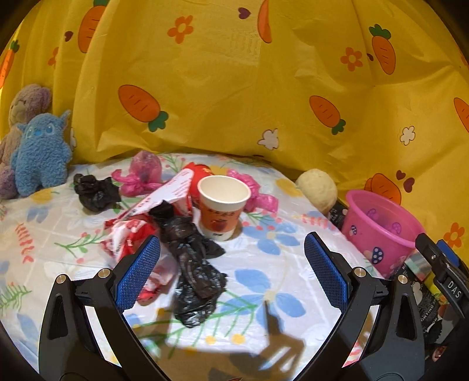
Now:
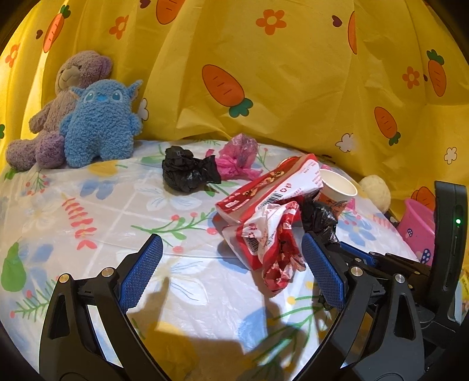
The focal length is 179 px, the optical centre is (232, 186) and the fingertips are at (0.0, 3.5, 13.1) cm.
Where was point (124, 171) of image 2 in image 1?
[56, 196]
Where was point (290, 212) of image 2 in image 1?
[130, 230]
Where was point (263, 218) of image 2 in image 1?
[111, 234]
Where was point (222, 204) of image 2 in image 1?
[112, 221]
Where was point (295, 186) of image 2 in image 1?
[154, 199]
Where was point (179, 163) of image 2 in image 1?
[81, 188]
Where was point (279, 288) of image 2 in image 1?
[142, 298]
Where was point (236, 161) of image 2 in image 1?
[139, 177]
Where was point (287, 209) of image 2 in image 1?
[127, 225]
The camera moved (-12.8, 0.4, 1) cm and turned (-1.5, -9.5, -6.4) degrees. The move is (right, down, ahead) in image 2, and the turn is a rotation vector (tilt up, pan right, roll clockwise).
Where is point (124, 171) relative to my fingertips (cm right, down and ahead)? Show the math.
In image 1: (56, 196)
Lens distortion: too large to triangulate
Depth by eye ≈ 28.5 cm
Right of the camera ≈ -19.8 cm
Down from the camera ≈ -2.9 cm
From the fingertips = (right, down, depth) − fingertips = (-19.8, -2.9, 28.5) − (0.0, 3.5, 13.1) = (-19.8, -6.4, 15.4) cm
Would the fingertips close on that exact spot? no
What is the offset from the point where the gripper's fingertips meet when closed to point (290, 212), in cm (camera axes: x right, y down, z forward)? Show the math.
In image 1: (130, 230)
Lens distortion: too large to triangulate
Depth by eye ≈ 15.2 cm
Right of the camera ≈ 5.1 cm
Down from the camera ≈ 2.3 cm
From the fingertips = (right, down, depth) − fingertips = (5.1, 2.3, 15.2) − (0.0, 3.5, 13.1) = (5.1, -1.2, 2.1) cm
Would the fingertips close on that exact spot? no
